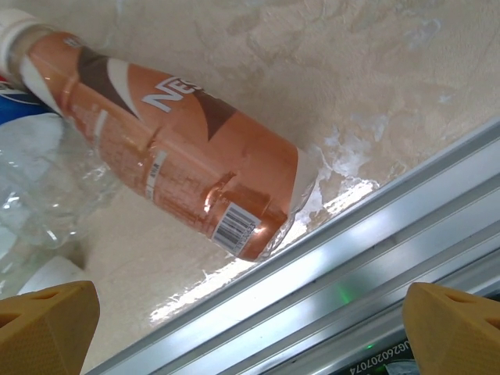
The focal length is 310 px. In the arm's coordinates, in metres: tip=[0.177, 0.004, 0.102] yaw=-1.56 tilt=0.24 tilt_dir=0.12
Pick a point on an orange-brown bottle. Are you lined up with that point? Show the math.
Orange-brown bottle: pixel (177, 144)
Spot straight below the gripper: (252, 251)
Error right in the image ≈ -0.030 m
Error up in the image ≈ 0.043 m
Image right, in the arm's axes = (cos(yaw), sin(yaw)) = (cos(-1.56), sin(-1.56)) = (0.011, -1.000)
Image up, in the arm's axes = (-sin(yaw), cos(yaw)) = (1.000, 0.011)
Move = error right × image right + error up × image up = -0.030 × (0.011, -1.000) + 0.043 × (1.000, 0.011) = (0.043, 0.030) m
New position = tip + move = (0.177, 0.004) + (0.043, 0.030) = (0.220, 0.034) m
Length of the move = √(0.043² + 0.030²) = 0.052 m
Lined up (within 0.02 m)? 0.052 ≥ 0.02, so no
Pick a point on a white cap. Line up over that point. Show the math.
White cap: pixel (14, 19)
Spot straight below the gripper: (252, 251)
Error right in the image ≈ -0.109 m
Error up in the image ≈ 0.096 m
Image right, in the arm's axes = (cos(yaw), sin(yaw)) = (cos(-1.56), sin(-1.56)) = (0.011, -1.000)
Image up, in the arm's axes = (-sin(yaw), cos(yaw)) = (1.000, 0.011)
Move = error right × image right + error up × image up = -0.109 × (0.011, -1.000) + 0.096 × (1.000, 0.011) = (0.095, 0.110) m
New position = tip + move = (0.177, 0.004) + (0.095, 0.110) = (0.272, 0.114) m
Length of the move = √(0.095² + 0.110²) = 0.145 m
Lined up to begin with (within 0.02 m)? 0.145 ≥ 0.02, so no
